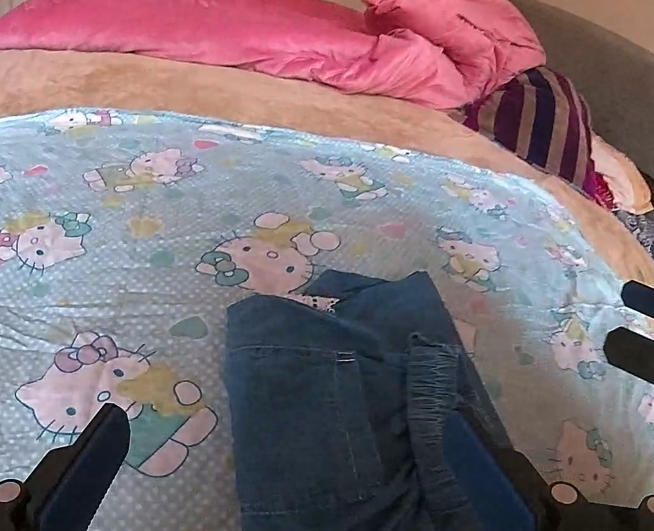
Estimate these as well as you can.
How far from the spot at (430, 214) is the spot at (2, 87)?
A: 0.819 m
B: 0.235 m
C: 0.439 m
A
What's the range from the camera to the spot at (430, 214)?
A: 0.494 m
B: 0.964 m
A
How far is the spot at (5, 393) from where the picture was taken?
A: 0.301 m
B: 0.177 m
C: 0.511 m
B
What depth does the camera see the spot at (407, 132) at?
A: 0.732 m
B: 0.337 m
C: 0.497 m
D: 1.079 m
A
between the spot at (328, 240) and the spot at (68, 361) which is further from camera
A: the spot at (68, 361)
B: the spot at (328, 240)
B
